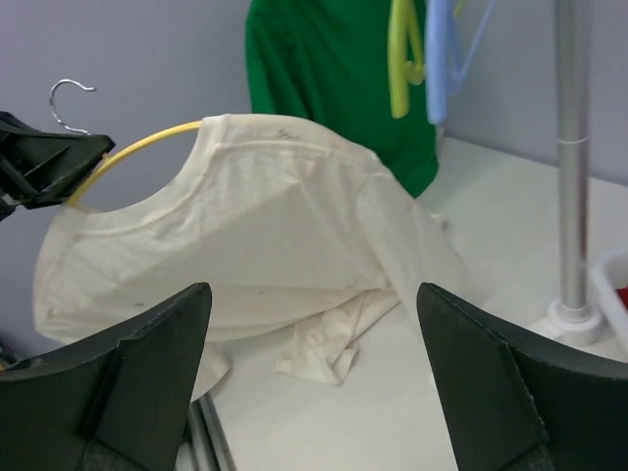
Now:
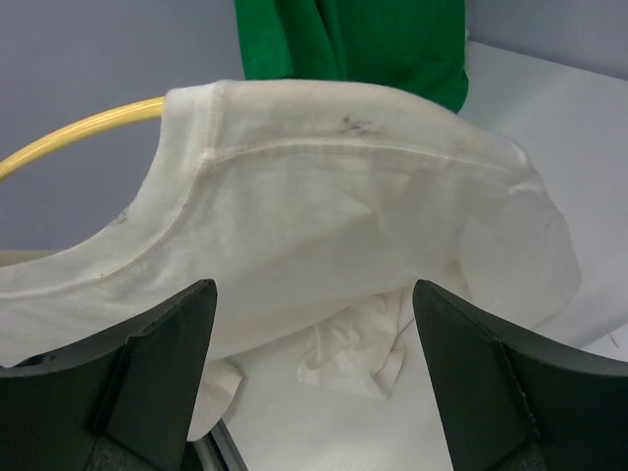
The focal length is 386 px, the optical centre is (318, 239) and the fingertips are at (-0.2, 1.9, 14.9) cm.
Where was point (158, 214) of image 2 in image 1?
[190, 180]
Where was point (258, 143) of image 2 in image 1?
[240, 141]
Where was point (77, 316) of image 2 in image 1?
[132, 250]
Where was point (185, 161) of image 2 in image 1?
[207, 149]
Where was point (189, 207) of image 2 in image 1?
[206, 175]
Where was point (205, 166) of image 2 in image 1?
[216, 151]
